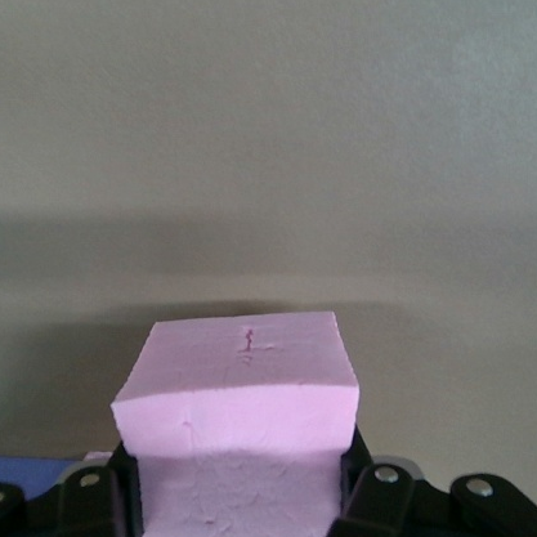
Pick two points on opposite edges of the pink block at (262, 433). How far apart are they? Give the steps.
True size: about 5.9 cm
Opposite edges: (121, 433), (352, 433)
Apparent size = 352 - 121 = 231 px
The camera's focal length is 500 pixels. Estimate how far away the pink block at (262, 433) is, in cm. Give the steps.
Distance from the camera = focal length * true size / apparent size = 500 * 5.9 / 231 = 12.8 cm
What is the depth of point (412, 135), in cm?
21.5
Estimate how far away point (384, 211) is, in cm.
22.1
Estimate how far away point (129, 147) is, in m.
0.22
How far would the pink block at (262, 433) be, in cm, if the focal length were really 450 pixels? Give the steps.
Distance from the camera = focal length * true size / apparent size = 450 * 5.9 / 231 = 11.5 cm
